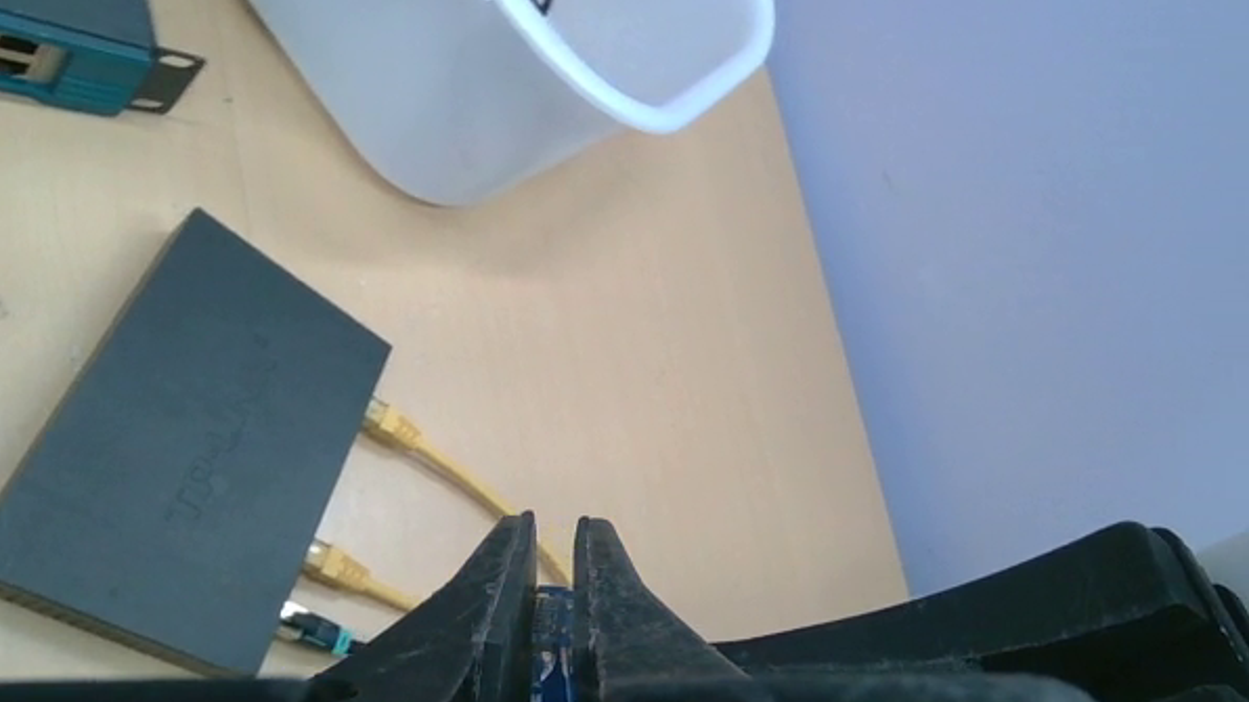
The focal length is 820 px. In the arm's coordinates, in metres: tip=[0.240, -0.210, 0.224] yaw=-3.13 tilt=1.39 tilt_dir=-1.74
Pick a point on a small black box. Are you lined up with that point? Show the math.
Small black box: at (156, 516)
Where the gripper would land, going straight down: (163, 658)
Error right in the image ≈ -0.013 m
Error up in the image ≈ 0.046 m
Image right, in the arm's axes = (cos(yaw), sin(yaw)) = (cos(-3.13), sin(-3.13)) = (-1.000, -0.012)
Image up, in the arm's axes = (-sin(yaw), cos(yaw)) = (0.012, -1.000)
Move = error right × image right + error up × image up = -0.013 × (-1.000, -0.012) + 0.046 × (0.012, -1.000) = (0.014, -0.046) m
Goal = tip + move = (0.240, -0.210) + (0.014, -0.046) = (0.254, -0.256) m
Distance to move = √(0.014² + (-0.046)²) = 0.048 m
Lined up (within 0.02 m)? 0.048 ≥ 0.02, so no
